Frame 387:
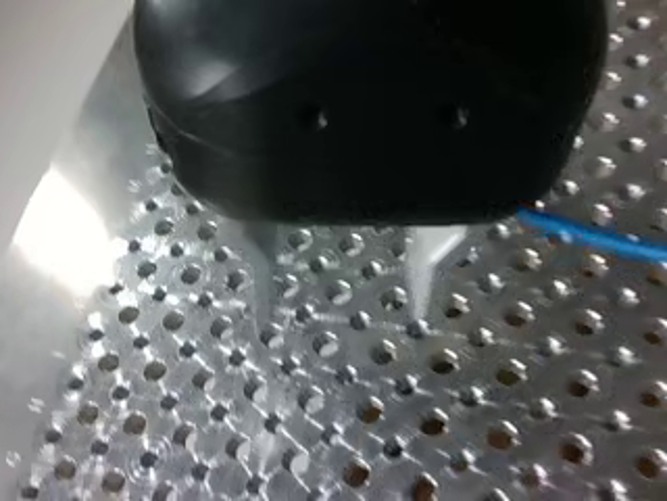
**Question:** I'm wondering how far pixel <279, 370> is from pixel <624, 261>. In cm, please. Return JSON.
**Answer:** {"value_cm": 11.9}

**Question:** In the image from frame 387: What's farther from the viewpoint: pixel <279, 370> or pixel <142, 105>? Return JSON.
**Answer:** {"value": "pixel <142, 105>"}

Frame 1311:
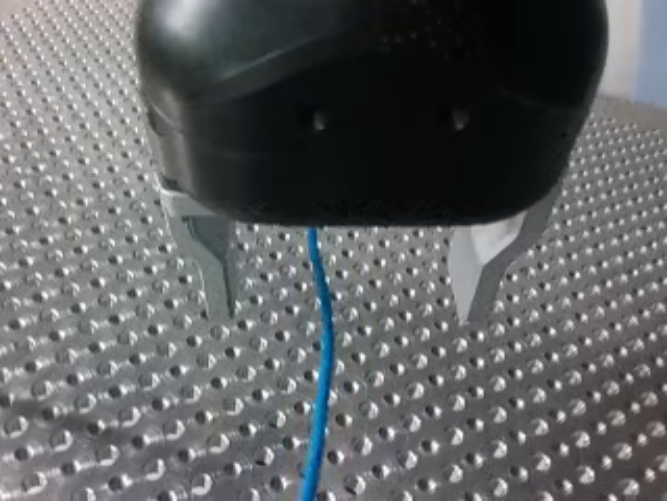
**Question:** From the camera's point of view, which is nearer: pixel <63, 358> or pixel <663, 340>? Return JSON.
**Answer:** {"value": "pixel <63, 358>"}

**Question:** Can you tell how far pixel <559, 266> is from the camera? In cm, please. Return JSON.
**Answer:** {"value_cm": 42.1}

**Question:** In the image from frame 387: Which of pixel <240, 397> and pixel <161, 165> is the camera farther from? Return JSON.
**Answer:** {"value": "pixel <161, 165>"}

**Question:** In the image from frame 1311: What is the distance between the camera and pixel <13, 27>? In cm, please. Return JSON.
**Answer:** {"value_cm": 53.9}

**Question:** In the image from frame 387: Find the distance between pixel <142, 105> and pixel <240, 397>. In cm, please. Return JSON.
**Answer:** {"value_cm": 15.5}

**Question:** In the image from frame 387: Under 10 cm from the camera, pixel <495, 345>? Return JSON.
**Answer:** {"value": false}

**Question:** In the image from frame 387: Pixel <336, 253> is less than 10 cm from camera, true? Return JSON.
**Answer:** {"value": false}

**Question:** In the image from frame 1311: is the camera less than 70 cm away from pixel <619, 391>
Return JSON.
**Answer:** {"value": true}

